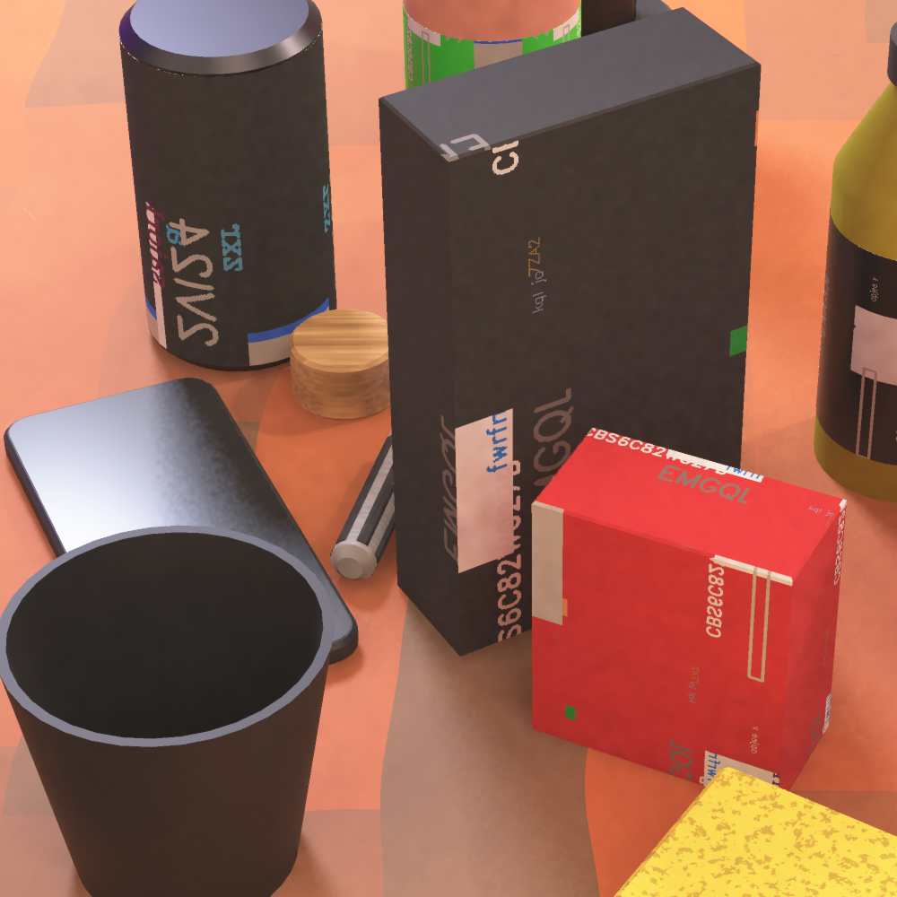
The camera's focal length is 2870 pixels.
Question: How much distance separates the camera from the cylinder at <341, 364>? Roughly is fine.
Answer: 946mm

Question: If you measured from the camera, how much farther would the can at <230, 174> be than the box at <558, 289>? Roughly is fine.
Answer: 129mm

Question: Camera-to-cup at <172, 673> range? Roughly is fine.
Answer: 805mm

